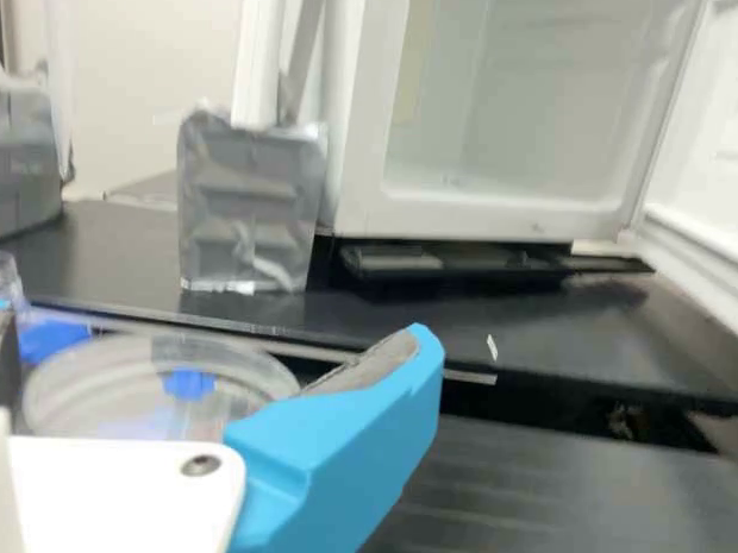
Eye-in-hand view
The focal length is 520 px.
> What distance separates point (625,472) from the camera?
21.9 centimeters
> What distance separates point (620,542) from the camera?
18.1 centimeters
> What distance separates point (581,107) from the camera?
56.0 centimeters
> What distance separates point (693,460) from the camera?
23.4 centimeters
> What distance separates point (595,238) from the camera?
51.8 centimeters
